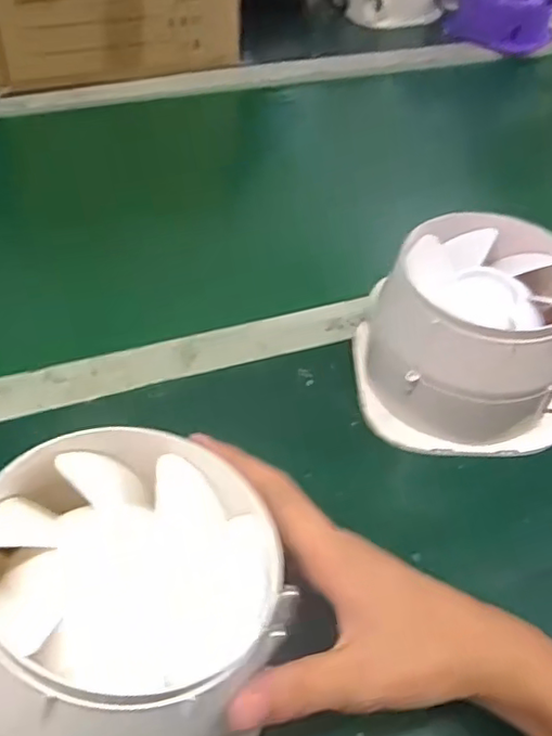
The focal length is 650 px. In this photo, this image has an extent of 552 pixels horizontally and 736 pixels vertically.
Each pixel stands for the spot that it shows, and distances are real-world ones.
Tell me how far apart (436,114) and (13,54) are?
2.174 feet

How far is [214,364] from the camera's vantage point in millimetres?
459

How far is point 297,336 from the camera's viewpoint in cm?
48.6

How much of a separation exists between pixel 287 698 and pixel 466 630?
8.7 cm

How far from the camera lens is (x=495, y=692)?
261 mm

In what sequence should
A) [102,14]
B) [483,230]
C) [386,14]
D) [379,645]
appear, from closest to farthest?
[379,645]
[483,230]
[102,14]
[386,14]

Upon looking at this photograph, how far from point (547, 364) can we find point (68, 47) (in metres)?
0.60

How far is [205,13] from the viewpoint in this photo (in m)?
0.74

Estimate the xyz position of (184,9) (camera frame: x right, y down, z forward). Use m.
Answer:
(-0.100, -0.393, 0.729)

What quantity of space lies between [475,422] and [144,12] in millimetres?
578

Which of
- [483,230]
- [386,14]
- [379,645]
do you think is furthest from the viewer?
[386,14]

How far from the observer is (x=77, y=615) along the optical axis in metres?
0.23

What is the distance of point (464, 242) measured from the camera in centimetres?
42.5

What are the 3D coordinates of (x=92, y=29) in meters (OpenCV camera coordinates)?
(-0.194, -0.356, 0.700)

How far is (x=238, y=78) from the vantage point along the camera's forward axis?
0.81m

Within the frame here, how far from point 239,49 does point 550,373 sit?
0.59 metres

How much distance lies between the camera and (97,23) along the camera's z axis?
69.8 cm

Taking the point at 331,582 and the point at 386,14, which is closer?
the point at 331,582

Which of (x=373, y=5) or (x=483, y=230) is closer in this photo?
(x=483, y=230)

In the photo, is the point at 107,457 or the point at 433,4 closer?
the point at 107,457

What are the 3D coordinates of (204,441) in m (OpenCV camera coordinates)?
(-0.032, 0.033, 0.285)

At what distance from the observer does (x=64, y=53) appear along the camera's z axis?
703mm

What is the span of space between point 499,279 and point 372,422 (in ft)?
0.40
